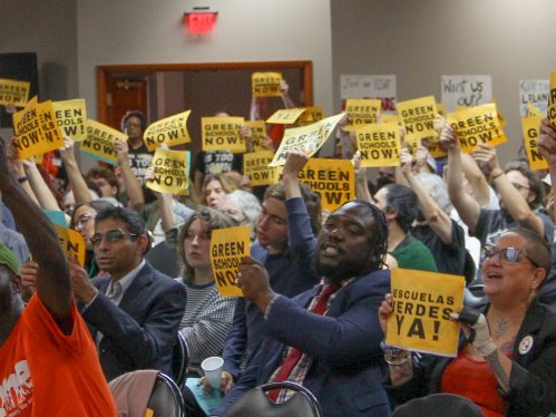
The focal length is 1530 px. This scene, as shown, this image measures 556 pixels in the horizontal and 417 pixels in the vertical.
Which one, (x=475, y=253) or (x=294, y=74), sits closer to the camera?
(x=475, y=253)

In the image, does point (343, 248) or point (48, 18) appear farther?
point (48, 18)

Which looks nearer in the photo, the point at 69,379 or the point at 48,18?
the point at 69,379

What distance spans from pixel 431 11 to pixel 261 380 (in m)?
11.7

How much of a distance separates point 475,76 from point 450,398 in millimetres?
12060

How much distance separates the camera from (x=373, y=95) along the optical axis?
1603 centimetres

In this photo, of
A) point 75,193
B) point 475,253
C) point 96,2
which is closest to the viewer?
point 475,253

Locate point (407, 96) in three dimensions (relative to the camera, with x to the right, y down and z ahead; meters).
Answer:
(1.41, -1.23, 16.68)

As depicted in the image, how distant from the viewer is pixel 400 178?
29.3 feet

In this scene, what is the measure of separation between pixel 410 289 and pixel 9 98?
7.53 m

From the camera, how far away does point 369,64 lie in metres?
16.3

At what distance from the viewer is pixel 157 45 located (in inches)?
620

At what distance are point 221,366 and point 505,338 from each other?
1.64m

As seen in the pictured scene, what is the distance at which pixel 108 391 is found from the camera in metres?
4.91

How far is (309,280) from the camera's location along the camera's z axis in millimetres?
6530

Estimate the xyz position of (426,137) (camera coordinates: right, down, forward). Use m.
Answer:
(0.97, -0.46, 9.98)

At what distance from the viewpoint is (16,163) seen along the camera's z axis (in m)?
8.69

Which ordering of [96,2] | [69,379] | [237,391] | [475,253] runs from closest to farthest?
[69,379] < [237,391] < [475,253] < [96,2]

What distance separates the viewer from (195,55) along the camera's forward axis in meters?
15.8

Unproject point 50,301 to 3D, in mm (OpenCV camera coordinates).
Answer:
(-695, 285, 4678)

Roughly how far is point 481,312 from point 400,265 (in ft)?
7.14

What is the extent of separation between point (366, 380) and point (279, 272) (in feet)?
5.14

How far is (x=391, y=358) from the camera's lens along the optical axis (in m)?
5.06
